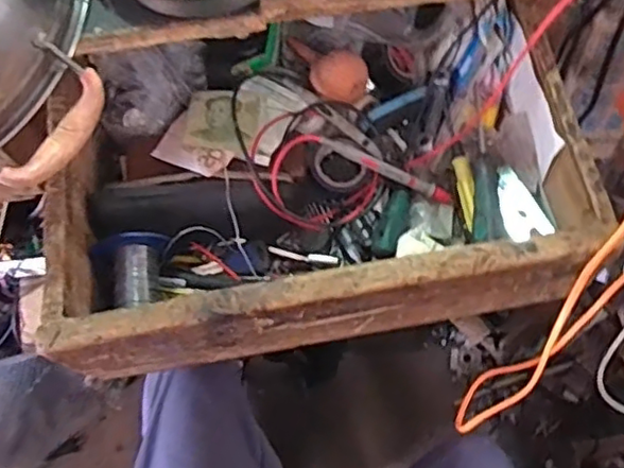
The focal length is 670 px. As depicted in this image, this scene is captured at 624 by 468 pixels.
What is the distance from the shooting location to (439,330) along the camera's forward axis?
1142mm

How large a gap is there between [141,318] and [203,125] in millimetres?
181

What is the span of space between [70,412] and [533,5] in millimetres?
960

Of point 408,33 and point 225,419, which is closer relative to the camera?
point 408,33

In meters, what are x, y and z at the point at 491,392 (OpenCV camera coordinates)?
(0.289, 0.252, 1.081)

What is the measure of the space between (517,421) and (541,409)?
4.2cm

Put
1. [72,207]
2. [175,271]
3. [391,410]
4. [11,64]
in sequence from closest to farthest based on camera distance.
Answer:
[11,64] → [72,207] → [175,271] → [391,410]

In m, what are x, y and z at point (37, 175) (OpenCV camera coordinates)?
(-0.172, -0.037, 0.422)

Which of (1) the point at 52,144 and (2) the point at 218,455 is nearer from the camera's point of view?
(1) the point at 52,144

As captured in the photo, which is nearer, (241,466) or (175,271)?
(175,271)

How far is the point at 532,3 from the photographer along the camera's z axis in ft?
1.692

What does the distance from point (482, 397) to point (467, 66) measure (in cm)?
65.4

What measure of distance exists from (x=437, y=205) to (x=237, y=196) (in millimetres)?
169

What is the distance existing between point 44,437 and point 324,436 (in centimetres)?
44.9

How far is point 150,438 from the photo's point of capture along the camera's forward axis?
651 mm

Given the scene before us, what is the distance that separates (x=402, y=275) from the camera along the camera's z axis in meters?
0.445

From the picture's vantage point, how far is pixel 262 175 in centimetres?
52.2

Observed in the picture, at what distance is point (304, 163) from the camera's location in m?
0.564

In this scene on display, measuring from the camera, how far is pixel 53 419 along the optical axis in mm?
1117

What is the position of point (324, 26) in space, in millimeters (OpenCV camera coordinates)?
(11, -193, 604)

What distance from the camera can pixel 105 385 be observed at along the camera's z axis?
1149 millimetres

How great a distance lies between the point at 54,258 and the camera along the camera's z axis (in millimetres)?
468

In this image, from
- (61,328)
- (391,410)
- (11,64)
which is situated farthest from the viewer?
(391,410)
